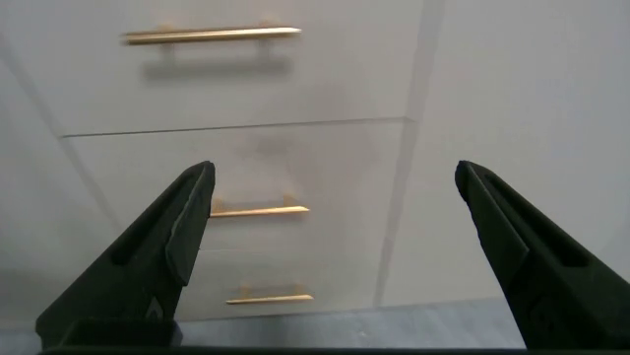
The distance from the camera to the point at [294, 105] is 35 cm.
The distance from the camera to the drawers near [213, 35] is 27 cm.
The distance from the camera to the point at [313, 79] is 33 cm.
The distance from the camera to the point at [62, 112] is 33 cm.
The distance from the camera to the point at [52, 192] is 40 cm.
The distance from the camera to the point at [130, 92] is 32 cm.
